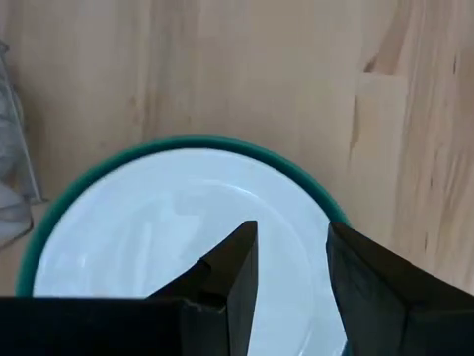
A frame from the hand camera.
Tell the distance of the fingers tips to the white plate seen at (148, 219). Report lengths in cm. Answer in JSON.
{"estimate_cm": 14.9}
